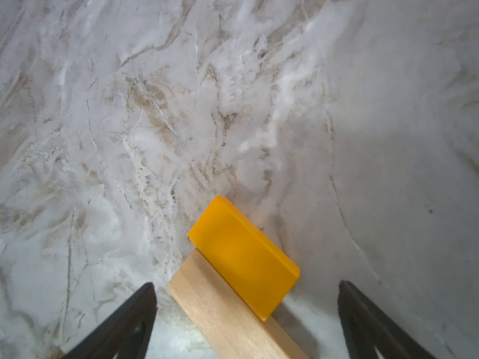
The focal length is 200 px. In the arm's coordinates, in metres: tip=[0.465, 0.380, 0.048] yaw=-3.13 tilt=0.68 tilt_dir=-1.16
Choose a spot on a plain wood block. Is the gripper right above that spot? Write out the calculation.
Plain wood block: at (229, 310)
Going straight down, the gripper lands at: (253, 288)
Offset right in the picture ≈ -0.013 m
Offset up in the picture ≈ -0.012 m
Picture right, in the arm's axes = (cos(yaw), sin(yaw)) = (cos(-3.13), sin(-3.13)) = (-1.000, -0.012)
Picture up, in the arm's axes = (-sin(yaw), cos(yaw)) = (0.012, -1.000)
Move = offset right * picture right + offset up * picture up = -0.013 * (-1.000, -0.012) + (-0.012) * (0.012, -1.000) = (0.013, 0.012) m
New position = tip + move = (0.465, 0.380) + (0.013, 0.012) = (0.478, 0.392) m
Length of the move = sqrt(0.013^2 + 0.012^2) = 0.018 m
Lined up (within 0.02 m)? 0.018 < 0.02, so yes
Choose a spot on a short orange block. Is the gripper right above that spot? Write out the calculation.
Short orange block: at (242, 258)
Going straight down, the gripper lands at: (253, 288)
Offset right in the picture ≈ -0.006 m
Offset up in the picture ≈ 0.013 m
Picture right, in the arm's axes = (cos(yaw), sin(yaw)) = (cos(-3.13), sin(-3.13)) = (-1.000, -0.012)
Picture up, in the arm's axes = (-sin(yaw), cos(yaw)) = (0.012, -1.000)
Move = offset right * picture right + offset up * picture up = -0.006 * (-1.000, -0.012) + 0.013 * (0.012, -1.000) = (0.006, -0.013) m
New position = tip + move = (0.465, 0.380) + (0.006, -0.013) = (0.471, 0.367) m
Length of the move = sqrt(0.006^2 + (-0.013)^2) = 0.014 m
Lined up (within 0.02 m)? 0.014 < 0.02, so yes
